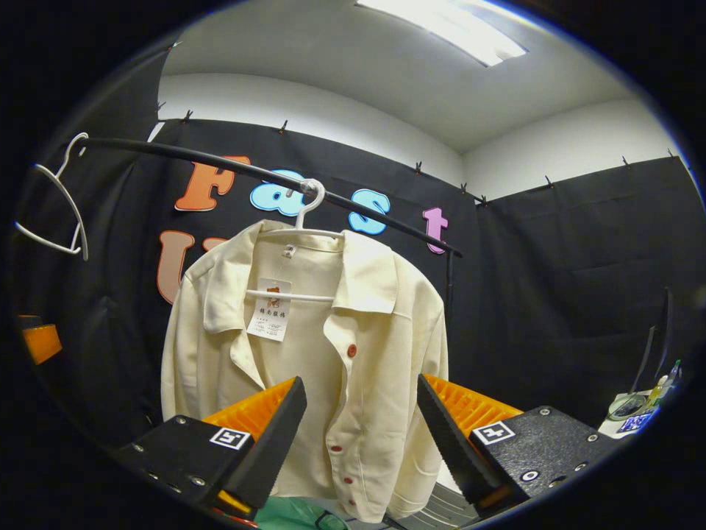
Of the spot at column 359, row 440 and the spot at column 403, row 106, nearest the camera position is the spot at column 359, row 440.
Of the spot at column 451, row 303 and the spot at column 318, row 122, the one nearer the lens is the spot at column 451, row 303.
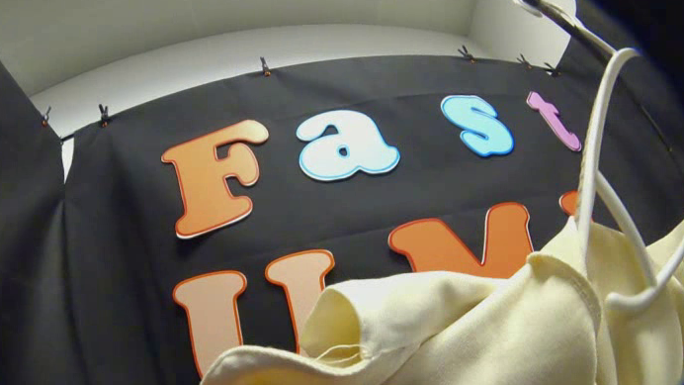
Of the spot at column 141, row 110 and the spot at column 227, row 161, nearest the camera position is the spot at column 227, row 161.
Of the spot at column 64, row 194 and the spot at column 38, row 300, the one nearer the lens is the spot at column 38, row 300.
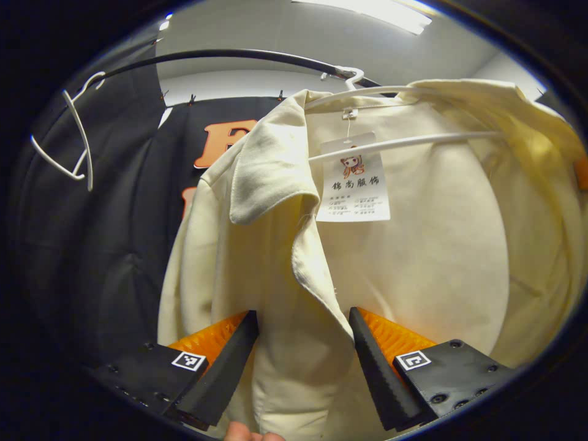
Of the spot at column 217, row 177 and the spot at column 244, row 183, nearest the camera position is the spot at column 244, row 183.
